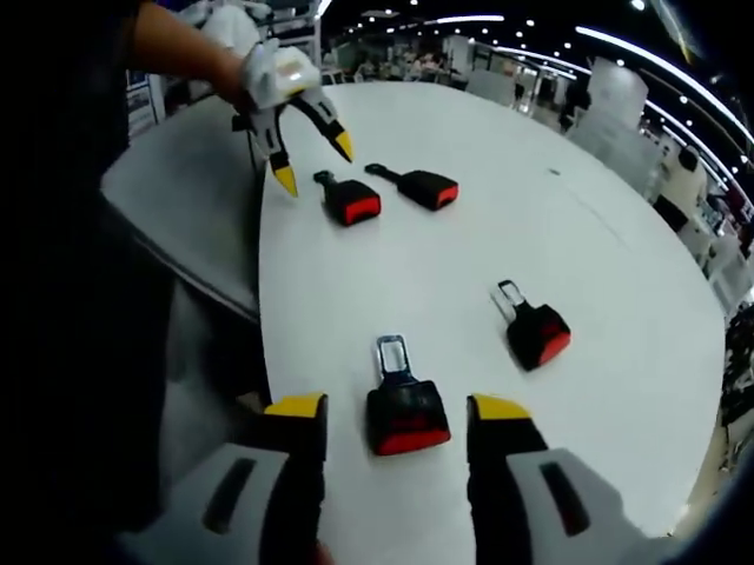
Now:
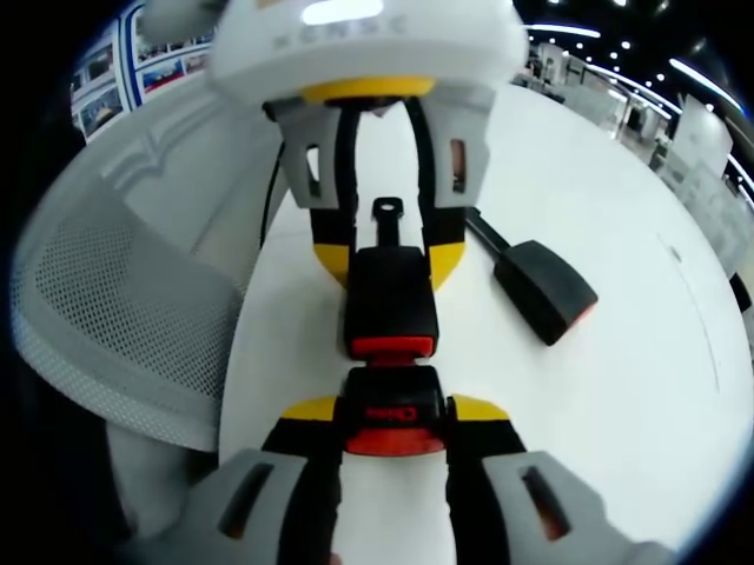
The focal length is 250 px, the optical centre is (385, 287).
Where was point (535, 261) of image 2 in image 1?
[418, 176]
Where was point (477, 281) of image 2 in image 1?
[390, 196]
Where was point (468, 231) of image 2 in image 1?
[380, 177]
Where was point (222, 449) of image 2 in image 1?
[263, 303]
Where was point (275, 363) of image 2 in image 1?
[289, 248]
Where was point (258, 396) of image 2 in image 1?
[283, 265]
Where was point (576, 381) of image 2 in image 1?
[461, 225]
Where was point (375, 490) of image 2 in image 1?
[363, 284]
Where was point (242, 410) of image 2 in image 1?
[274, 276]
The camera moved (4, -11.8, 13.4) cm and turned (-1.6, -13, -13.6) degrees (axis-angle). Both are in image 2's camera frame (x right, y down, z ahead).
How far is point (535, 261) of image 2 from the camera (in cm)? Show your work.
Same point in image 1: (418, 176)
Lens distortion: too large to triangulate
Estimated depth ≈ 15.2 cm
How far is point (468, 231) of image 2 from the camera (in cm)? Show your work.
Same point in image 1: (380, 177)
Lens distortion: too large to triangulate
Estimated depth ≈ 20.8 cm
